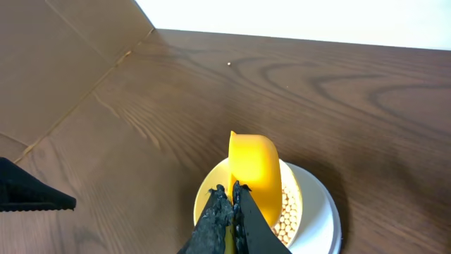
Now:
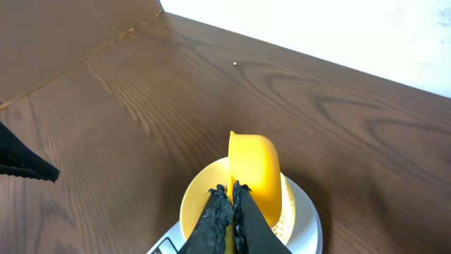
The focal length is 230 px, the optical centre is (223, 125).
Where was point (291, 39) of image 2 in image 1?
[278, 27]
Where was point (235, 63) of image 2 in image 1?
[229, 63]
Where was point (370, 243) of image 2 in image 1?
[390, 216]
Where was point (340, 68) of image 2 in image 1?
[332, 45]
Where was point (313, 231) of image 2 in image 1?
[327, 213]
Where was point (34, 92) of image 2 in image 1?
[52, 130]
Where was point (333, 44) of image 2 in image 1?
[321, 23]
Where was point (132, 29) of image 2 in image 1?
[129, 52]
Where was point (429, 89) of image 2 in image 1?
[429, 46]
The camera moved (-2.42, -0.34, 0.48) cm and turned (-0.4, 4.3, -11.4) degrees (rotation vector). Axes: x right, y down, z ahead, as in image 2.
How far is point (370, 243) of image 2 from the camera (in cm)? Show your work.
Same point in image 1: (390, 216)
Lens distortion: small
Corrected for the turn = (390, 216) rotated by (0.4, -4.3, 11.4) degrees = (345, 238)
Shift in x = 345 - 370 = -25 px
Pixels from centre = 345 - 223 = 122 px
Depth = (focal length · move right - pixels from centre · move ahead) / shift = (230 · (-2.42) - 122 · 0.48) / (-25) = (-556.6 - 58.56) / (-25) = -615.16 / (-25) = 24.6 cm
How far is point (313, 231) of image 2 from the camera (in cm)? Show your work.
Same point in image 1: (327, 213)
Lens distortion: small
Corrected for the turn = (327, 213) rotated by (0.4, -4.3, 11.4) degrees = (288, 225)
Shift in x = 288 - 313 = -25 px
Pixels from centre = 288 - 223 = 65 px
Depth = (focal length · move right - pixels from centre · move ahead) / shift = (230 · (-2.42) - 65 · 0.48) / (-25) = (-556.6 - 31.2) / (-25) = -587.8 / (-25) = 23.5 cm
